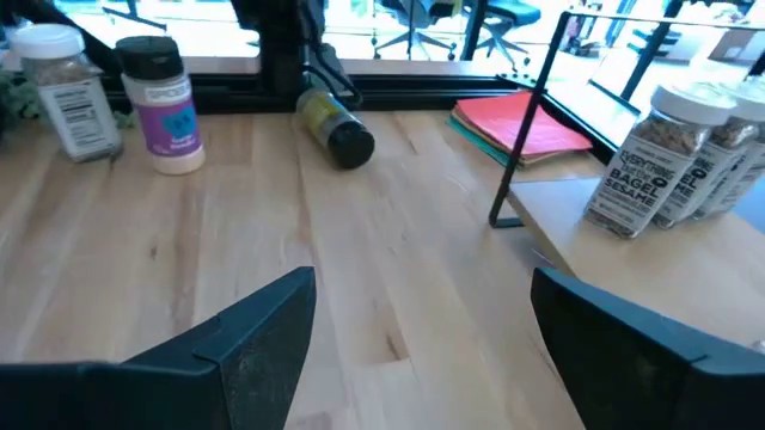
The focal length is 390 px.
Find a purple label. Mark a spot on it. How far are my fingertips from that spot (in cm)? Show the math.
Where the fingertips would meet: at (427, 282), depth ≈ 10.9 cm
Purple label: at (175, 129), depth ≈ 33.0 cm
Forward = object depth - fingertip depth = 33.0 - 10.9 = 22.1 cm
Right of the fingertips ≈ -19.5 cm
Down from the fingertips ≈ -9.3 cm
Straight-line distance = sqrt(forward^2 + right^2 + down^2) = sqrt(22.1^2 + (-19.5)^2 + (-9.3)^2) = 30.9 cm
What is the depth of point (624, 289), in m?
0.25
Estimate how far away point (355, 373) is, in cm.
23.5
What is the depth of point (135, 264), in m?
0.28
